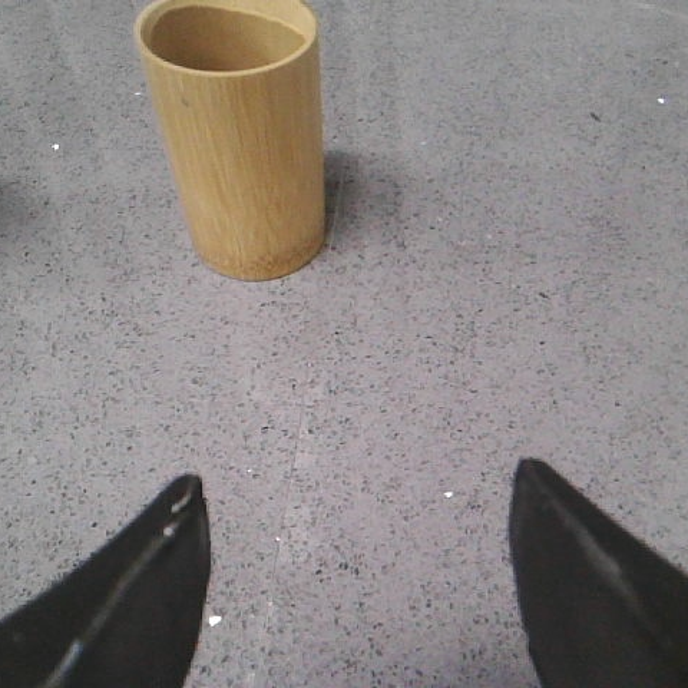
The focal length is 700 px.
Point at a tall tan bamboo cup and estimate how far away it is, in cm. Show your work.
Pixel: (251, 199)
Endpoints: (166, 141), (322, 134)
Size in the image = √((322 - 166)² + (141 - 134)²) = 156 px
True size ≈ 7.7 cm
Distance = focal length · true size / size in the image = 700 · 7.7 / 156 = 34.6 cm
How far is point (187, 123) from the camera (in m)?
0.310
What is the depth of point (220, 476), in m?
0.323
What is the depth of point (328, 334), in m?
0.373
